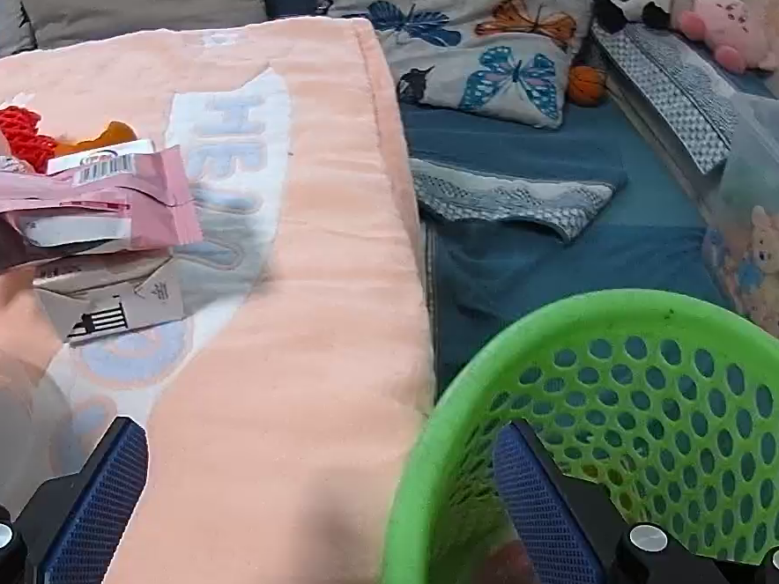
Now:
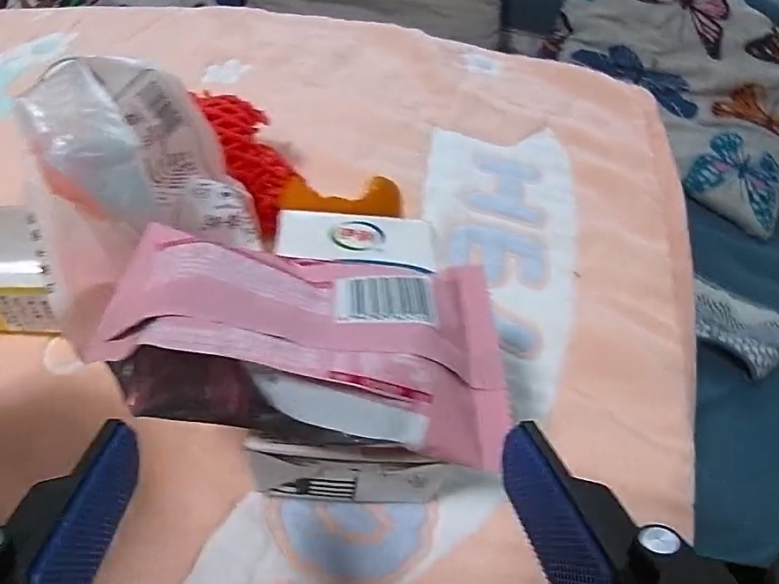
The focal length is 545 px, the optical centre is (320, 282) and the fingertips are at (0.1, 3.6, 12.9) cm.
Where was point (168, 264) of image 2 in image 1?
out of view
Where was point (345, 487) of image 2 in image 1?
[117, 315]
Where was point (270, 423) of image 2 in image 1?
[41, 258]
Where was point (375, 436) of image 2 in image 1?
[99, 238]
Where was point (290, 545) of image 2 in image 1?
[91, 372]
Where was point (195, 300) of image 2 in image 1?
out of view
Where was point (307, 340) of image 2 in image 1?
[50, 196]
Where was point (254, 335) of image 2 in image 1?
[16, 200]
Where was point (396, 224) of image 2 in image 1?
[127, 145]
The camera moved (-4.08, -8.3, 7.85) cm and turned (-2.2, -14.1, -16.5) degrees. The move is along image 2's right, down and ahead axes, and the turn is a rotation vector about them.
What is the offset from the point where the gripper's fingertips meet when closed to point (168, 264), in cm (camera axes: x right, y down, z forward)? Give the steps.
Match in image 1: out of view, so can't triangulate
Depth: about 15.4 cm
Right of the camera = (x - centre x) * depth / focal length = (168 - 320) * 15.4 / 545 = -4.3 cm
Down from the camera = (y - centre y) * depth / focal length = (264 - 282) * 15.4 / 545 = -0.5 cm
Offset = (right, down, depth) - fingertips = (-4.3, -0.5, 15.4) - (0.1, 3.6, 12.9) = (-4.4, -4.1, 2.5) cm
Between the fingers? no
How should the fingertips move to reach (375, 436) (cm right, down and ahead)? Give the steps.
Match in image 1: (99, 238)
Lens distortion: small
With the camera's turn undone = (99, 238) rotated by (2.2, 14.1, 16.5) degrees = (264, 181)
Disparity in y = 181 - 436 = -255 px
Pixels from centre = 181 - 282 = -101 px
Depth = (focal length * move down - pixels from centre * move ahead) / disparity = (545 * (-8.3) - (-101) * 7.85) / (-255) = (-4523.5 - (-792.85)) / (-255) = -3730.65 / (-255) = 14.6 cm
Right of the camera: about 1.5 cm
Down from the camera: about 4.3 cm
Offset = (right, down, depth) - fingertips = (1.5, 4.3, 14.6) - (0.1, 3.6, 12.9) = (1.4, 0.7, 1.7) cm
Between the fingers? maybe
